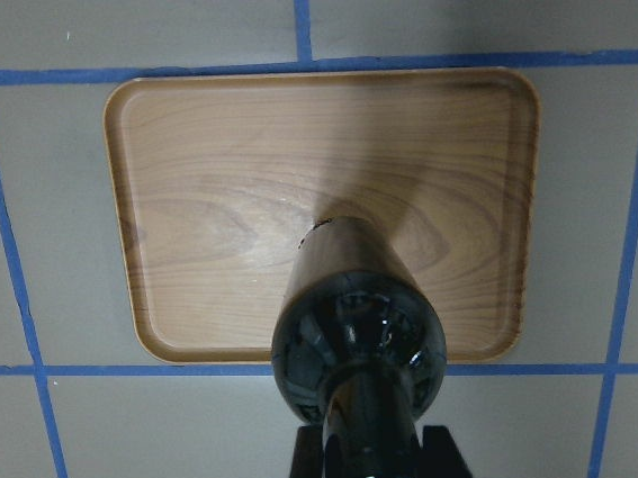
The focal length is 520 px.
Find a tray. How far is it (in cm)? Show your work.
Position in the image: (230, 163)
Opposite edges: (119, 221), (529, 214)
Apparent span = sqrt((529 - 119)**2 + (221 - 214)**2) = 410 px
Actual span ~ 31.1 cm
Depth = focal length * actual span / apparent span = 520 * 31.1 / 410 = 39.4 cm
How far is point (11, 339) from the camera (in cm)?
43.9
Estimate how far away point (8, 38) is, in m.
0.364
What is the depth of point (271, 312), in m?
0.420
